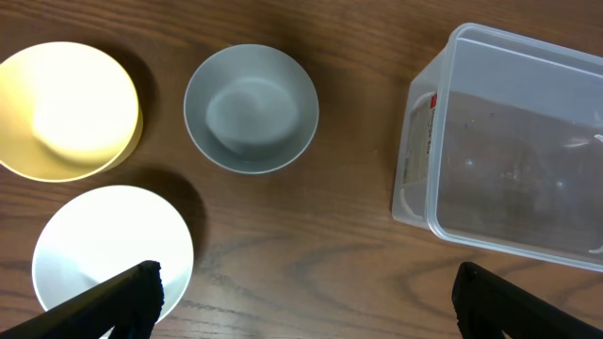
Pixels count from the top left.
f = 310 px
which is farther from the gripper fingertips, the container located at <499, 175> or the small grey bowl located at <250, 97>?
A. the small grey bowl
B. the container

B.

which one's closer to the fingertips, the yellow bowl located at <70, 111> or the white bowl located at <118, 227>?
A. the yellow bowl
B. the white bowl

B.

